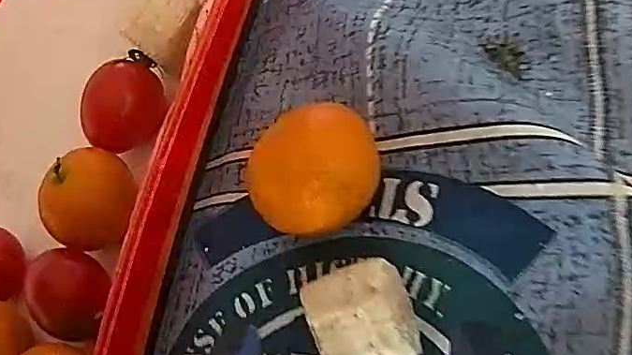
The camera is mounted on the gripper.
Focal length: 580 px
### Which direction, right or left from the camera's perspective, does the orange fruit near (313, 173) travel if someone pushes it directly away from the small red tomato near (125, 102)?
right

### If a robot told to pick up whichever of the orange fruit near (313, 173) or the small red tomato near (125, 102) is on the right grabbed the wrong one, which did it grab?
the small red tomato

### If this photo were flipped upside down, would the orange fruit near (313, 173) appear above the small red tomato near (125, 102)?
yes

